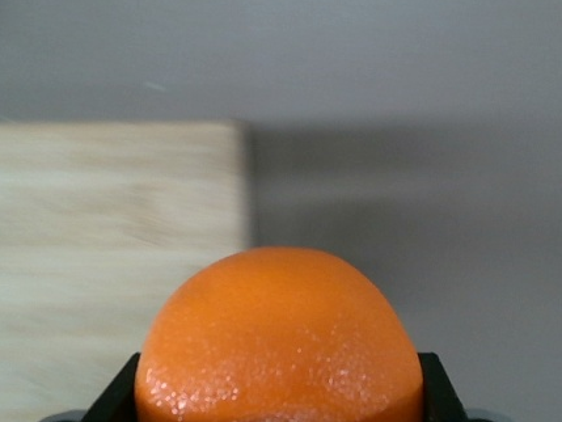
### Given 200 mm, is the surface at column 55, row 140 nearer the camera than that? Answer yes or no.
no

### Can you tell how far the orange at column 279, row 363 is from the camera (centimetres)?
The camera is 12.2 cm from the orange at column 279, row 363.

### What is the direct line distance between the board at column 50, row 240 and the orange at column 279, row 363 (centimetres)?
It comes to 23.0 cm.

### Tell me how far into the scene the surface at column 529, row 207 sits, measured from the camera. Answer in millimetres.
The camera is 292 mm from the surface at column 529, row 207.

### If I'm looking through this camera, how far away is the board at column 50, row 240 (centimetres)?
Roughly 30.8 cm from the viewpoint.

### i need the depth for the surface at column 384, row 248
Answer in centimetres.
I'd say 30.6 cm.

